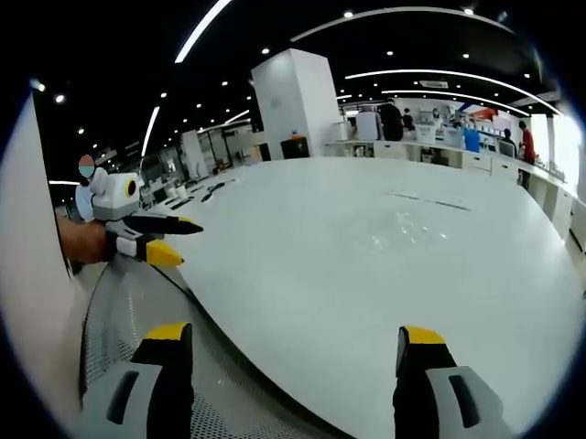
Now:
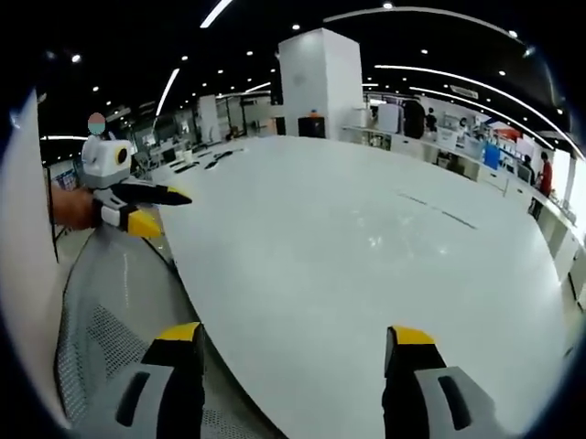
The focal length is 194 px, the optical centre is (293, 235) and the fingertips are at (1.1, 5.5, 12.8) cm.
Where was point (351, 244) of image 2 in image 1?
[354, 249]
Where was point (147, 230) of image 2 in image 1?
[168, 257]
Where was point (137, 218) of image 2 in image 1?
[156, 246]
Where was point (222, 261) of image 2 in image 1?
[239, 283]
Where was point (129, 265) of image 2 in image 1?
[146, 295]
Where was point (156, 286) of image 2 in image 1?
[175, 314]
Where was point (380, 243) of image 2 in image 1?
[380, 245]
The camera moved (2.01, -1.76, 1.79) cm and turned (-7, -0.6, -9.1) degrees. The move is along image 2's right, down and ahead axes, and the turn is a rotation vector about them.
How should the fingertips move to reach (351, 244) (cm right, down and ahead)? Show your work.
In image 1: (354, 249)
Lens distortion: small
Without the rotation = (354, 249) rotated by (7, 0.6, 9.1) degrees = (355, 235)
Parallax in y = 235 - 244 = -9 px, too small to triangulate
Depth by eye ≈ 33.7 cm
Right of the camera ≈ 10.4 cm
Down from the camera ≈ 1.8 cm
Offset = (right, down, depth) - fingertips = (10.4, 1.8, 33.7) - (1.1, 5.5, 12.8) = (9.3, -3.7, 20.9) cm
Between the fingers? no
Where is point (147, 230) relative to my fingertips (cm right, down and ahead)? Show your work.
In image 1: (168, 257)
Lens distortion: too large to triangulate
Depth by eye ≈ 18.5 cm
Right of the camera ≈ -17.6 cm
Down from the camera ≈ -0.6 cm
Offset = (right, down, depth) - fingertips = (-17.6, -0.6, 18.5) - (1.1, 5.5, 12.8) = (-18.7, -6.1, 5.7) cm
Between the fingers? no
